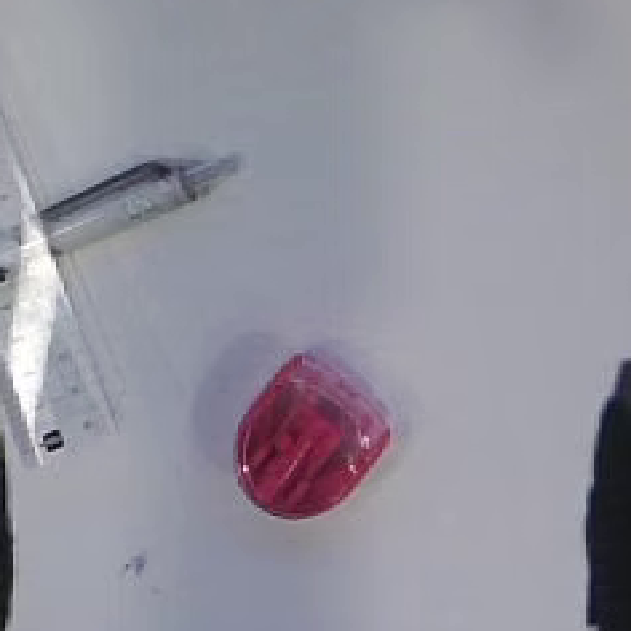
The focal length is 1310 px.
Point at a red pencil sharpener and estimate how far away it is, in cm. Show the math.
Location: (316, 431)
Endpoints: (255, 504), (357, 380)
Size in the image = √((357 − 255)² + (504 − 380)²) = 161 px
True size ≈ 4.4 cm
Depth = focal length × true size ÷ size in the image = 1310 × 4.4 ÷ 161 = 35.8 cm
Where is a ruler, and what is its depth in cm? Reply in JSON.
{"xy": [44, 372], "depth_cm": 38.5}
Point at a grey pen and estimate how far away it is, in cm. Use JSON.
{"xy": [145, 191], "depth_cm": 38.0}
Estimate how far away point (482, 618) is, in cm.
37.0
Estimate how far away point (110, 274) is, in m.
0.386
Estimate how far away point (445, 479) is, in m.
0.373
